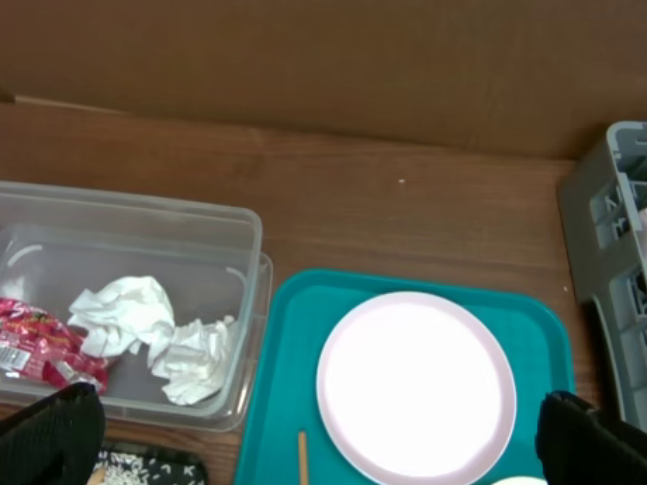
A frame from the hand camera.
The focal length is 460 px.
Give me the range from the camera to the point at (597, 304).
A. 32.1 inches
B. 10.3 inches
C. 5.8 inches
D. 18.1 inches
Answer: D
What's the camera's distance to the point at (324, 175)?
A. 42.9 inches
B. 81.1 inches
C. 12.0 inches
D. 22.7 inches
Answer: D
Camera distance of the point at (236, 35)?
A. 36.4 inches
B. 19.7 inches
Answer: B
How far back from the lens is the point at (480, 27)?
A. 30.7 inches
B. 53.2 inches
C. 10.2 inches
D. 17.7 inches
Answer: D
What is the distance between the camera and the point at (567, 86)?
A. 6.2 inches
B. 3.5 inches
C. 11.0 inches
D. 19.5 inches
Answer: D
